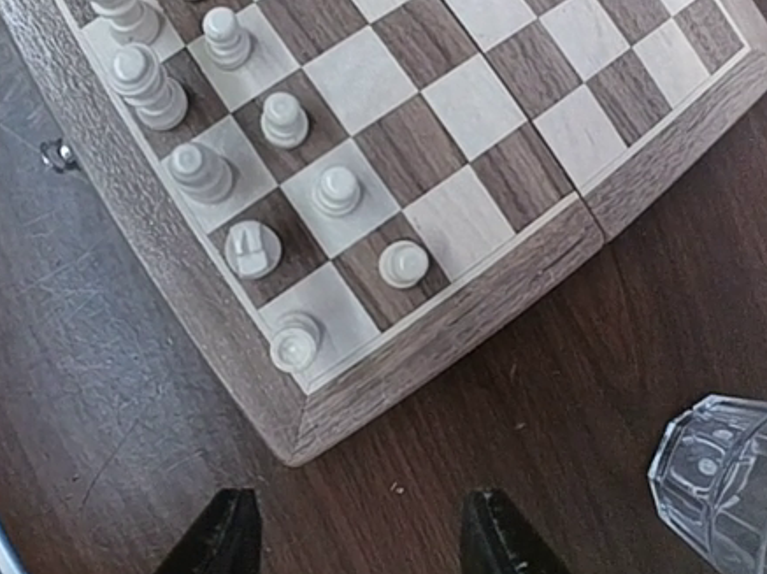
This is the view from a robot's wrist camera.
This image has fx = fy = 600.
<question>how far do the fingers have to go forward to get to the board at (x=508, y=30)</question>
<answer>0.159 metres</answer>
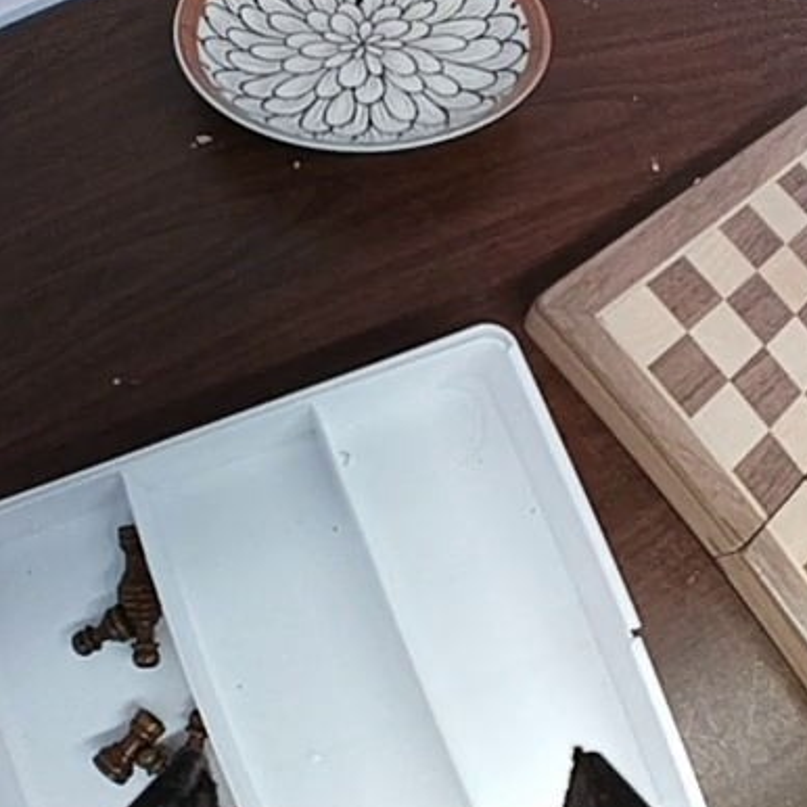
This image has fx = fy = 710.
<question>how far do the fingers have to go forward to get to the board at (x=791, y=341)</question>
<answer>0.235 metres</answer>
